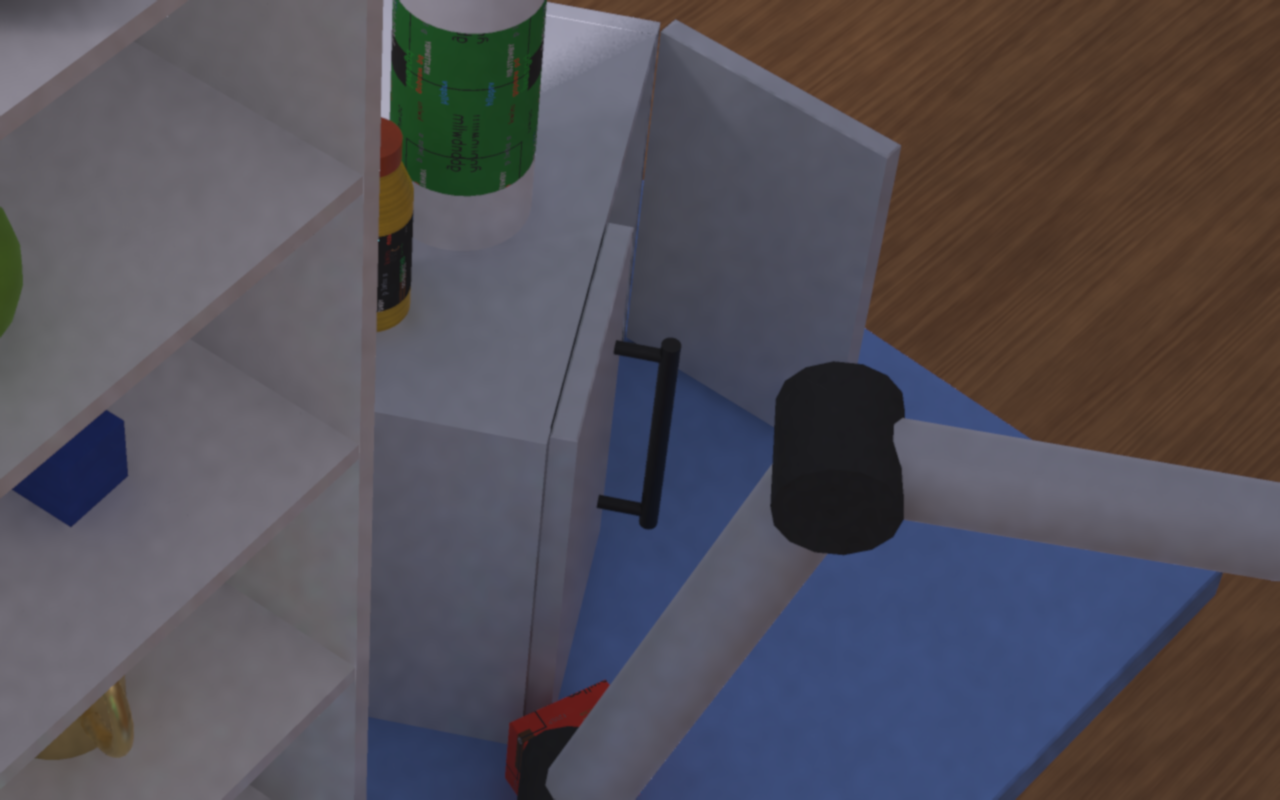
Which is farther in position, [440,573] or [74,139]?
[440,573]

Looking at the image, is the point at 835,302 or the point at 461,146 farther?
the point at 835,302

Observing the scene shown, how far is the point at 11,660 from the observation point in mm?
1246

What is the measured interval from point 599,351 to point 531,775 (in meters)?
0.217

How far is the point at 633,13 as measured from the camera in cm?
341.9

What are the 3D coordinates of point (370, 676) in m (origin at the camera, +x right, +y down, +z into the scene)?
(-0.148, 0.152, 1.634)

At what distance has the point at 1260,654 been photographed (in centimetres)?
287.2

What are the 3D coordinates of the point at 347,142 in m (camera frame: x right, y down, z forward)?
(-0.118, -0.104, 1.207)

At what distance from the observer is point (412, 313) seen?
1517 millimetres

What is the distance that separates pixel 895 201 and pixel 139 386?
1.974m

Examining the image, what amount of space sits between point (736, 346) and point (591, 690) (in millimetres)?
276

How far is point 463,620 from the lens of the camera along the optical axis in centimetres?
158.2

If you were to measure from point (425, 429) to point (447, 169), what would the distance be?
0.135 m

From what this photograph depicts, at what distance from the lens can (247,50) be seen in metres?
1.211

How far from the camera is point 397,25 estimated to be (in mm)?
1463

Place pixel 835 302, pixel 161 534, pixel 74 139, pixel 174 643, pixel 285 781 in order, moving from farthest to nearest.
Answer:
1. pixel 835 302
2. pixel 285 781
3. pixel 174 643
4. pixel 161 534
5. pixel 74 139

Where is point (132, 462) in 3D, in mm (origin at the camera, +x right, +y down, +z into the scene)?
(-225, 28, 1322)

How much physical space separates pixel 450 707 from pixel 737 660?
0.304 m

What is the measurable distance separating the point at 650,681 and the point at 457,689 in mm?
251

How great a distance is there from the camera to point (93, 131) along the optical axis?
1.219 m

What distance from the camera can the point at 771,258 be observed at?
5.688 ft

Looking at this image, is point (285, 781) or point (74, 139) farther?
point (285, 781)

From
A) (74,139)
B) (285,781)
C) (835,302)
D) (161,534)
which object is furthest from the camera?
(835,302)
